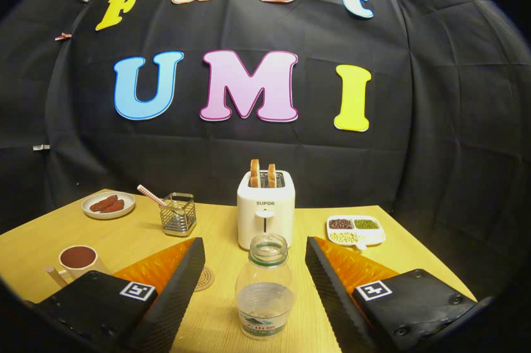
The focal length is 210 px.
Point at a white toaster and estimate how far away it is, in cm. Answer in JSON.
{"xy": [265, 204], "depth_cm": 41.1}
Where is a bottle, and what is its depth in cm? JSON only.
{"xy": [265, 289], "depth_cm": 15.6}
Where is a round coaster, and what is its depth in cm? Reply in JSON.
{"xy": [205, 278], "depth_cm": 32.8}
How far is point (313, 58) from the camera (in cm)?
68.6
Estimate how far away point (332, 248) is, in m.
0.119
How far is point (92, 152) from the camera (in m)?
0.776
